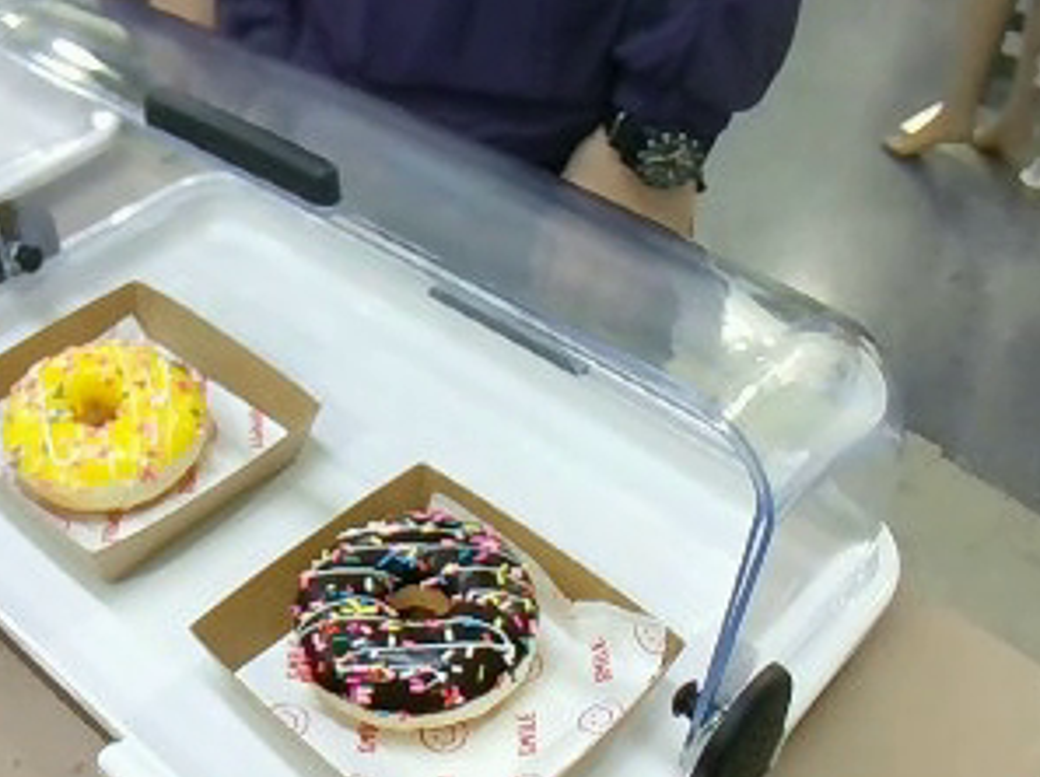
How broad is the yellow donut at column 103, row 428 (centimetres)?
About 9.7 cm
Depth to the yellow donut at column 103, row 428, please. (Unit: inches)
About 22.0 in
